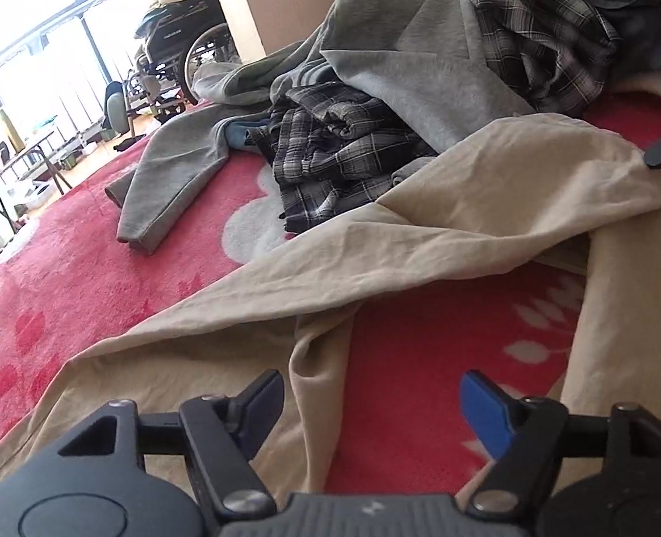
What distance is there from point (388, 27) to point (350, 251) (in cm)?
30.7

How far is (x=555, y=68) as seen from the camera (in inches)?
13.20

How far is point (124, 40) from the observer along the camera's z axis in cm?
248.7

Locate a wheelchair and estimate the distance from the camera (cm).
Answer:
(180, 38), 174.2 cm

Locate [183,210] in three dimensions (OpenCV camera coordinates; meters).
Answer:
(-0.153, -0.059, 0.418)

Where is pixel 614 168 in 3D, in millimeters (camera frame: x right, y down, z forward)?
(165, -60, 204)

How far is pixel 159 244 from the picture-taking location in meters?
0.390

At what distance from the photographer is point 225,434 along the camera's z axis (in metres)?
0.082

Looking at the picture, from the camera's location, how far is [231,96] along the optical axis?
0.539m

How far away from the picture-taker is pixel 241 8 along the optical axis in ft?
4.791

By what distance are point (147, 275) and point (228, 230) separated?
8.6 cm

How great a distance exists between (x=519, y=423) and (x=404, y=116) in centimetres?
30.0

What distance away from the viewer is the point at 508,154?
23.5 cm

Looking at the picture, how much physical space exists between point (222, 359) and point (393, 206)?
14.1cm

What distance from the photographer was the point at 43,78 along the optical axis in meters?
2.268

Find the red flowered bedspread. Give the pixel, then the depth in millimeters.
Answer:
[83, 254], 416 millimeters

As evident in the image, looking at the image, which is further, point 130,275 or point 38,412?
point 130,275

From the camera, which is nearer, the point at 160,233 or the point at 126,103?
the point at 160,233

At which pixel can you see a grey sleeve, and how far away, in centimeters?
[163,180], 44.1 centimeters
